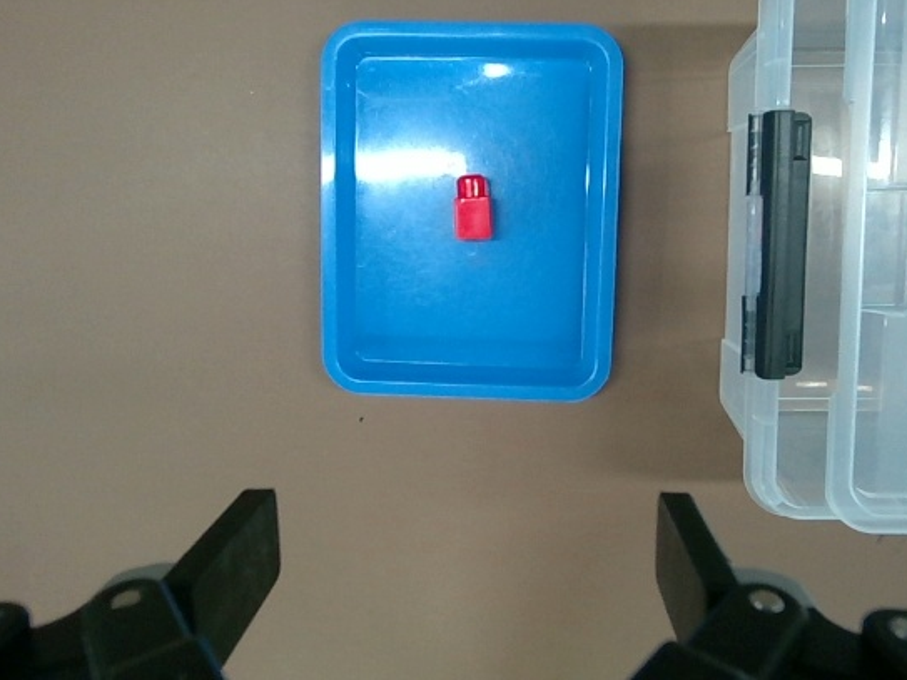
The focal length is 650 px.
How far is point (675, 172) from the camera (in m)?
0.592
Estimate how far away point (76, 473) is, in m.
0.644
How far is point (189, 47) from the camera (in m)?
0.592
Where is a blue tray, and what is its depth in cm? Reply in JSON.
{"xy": [344, 213], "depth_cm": 59.5}
